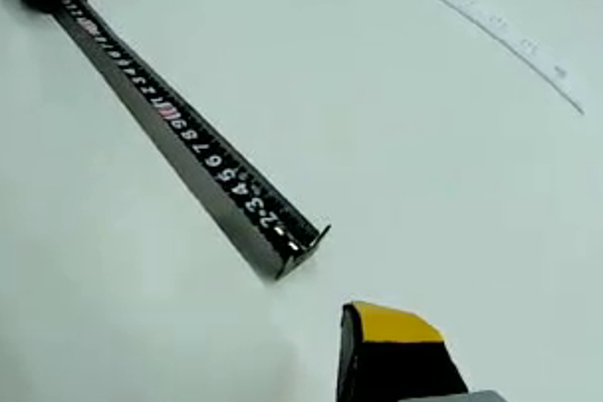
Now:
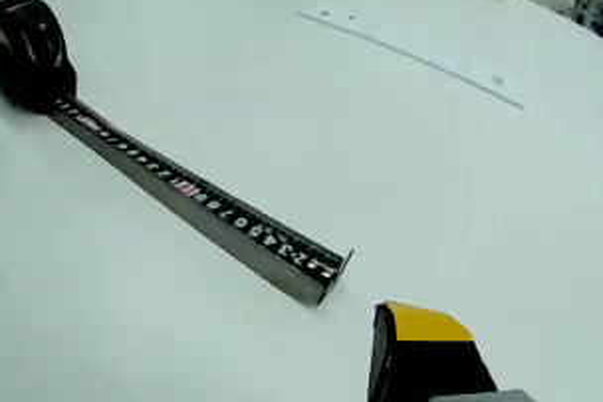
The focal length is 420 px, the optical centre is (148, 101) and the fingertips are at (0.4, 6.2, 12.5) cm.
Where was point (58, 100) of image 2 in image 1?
[66, 0]
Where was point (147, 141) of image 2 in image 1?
[146, 54]
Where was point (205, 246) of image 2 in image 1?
[172, 180]
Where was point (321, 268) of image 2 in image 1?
[287, 238]
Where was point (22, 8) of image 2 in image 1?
out of view
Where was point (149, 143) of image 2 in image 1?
[143, 55]
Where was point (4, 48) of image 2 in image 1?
out of view
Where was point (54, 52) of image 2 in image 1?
out of view
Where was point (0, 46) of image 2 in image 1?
out of view
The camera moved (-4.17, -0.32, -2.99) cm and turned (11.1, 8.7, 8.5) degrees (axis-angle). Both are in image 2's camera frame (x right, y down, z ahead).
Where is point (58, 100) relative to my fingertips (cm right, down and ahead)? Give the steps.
In image 1: (66, 0)
Lens distortion: small
Corrected for the turn = (66, 0) rotated by (-11.1, -8.7, -8.5) degrees = (-8, 99)
Parallax in x = -8 - 58 = -66 px
Pixels from centre = -8 - 148 = -156 px
Depth = (focal length * move right - pixels from centre * move ahead) / parallax = (420 * (-4.17) - (-156) * (-2.99)) / (-66) = (-1751.4 - 466.44) / (-66) = -2217.84 / (-66) = 33.6 cm
Right of the camera = (x - centre x) * depth / focal length = (58 - 148) * 33.6 / 420 = -7.2 cm
Down from the camera = (y - centre y) * depth / focal length = (100 - 101) * 33.6 / 420 = -0.1 cm
Offset = (right, down, depth) - fingertips = (-7.2, -0.1, 33.6) - (0.4, 6.2, 12.5) = (-7.6, -6.3, 21.1) cm
Between the fingers? no
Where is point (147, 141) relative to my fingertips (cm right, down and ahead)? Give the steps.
In image 1: (146, 54)
Lens distortion: small
Corrected for the turn = (146, 54) rotated by (-11.1, -8.7, -8.5) degrees = (81, 141)
Parallax in x = 81 - 147 = -66 px
Pixels from centre = 81 - 148 = -67 px
Depth = (focal length * move right - pixels from centre * move ahead) / parallax = (420 * (-4.17) - (-67) * (-2.99)) / (-66) = (-1751.4 - 200.33) / (-66) = -1951.73 / (-66) = 29.6 cm
Right of the camera = (x - centre x) * depth / focal length = (147 - 148) * 29.6 / 420 = -0.1 cm
Down from the camera = (y - centre y) * depth / focal length = (141 - 101) * 29.6 / 420 = 2.8 cm
Offset = (right, down, depth) - fingertips = (-0.1, 2.8, 29.6) - (0.4, 6.2, 12.5) = (-0.5, -3.4, 17.1) cm
Between the fingers? no
